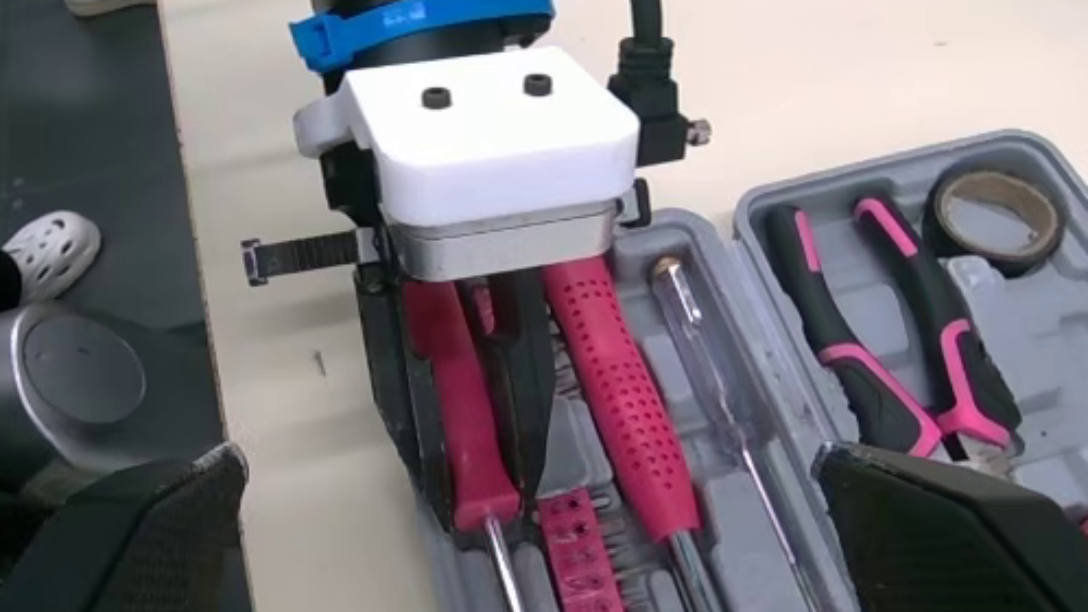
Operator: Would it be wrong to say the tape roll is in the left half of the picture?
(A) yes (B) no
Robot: A
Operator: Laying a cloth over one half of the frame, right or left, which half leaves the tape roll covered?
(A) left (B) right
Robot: B
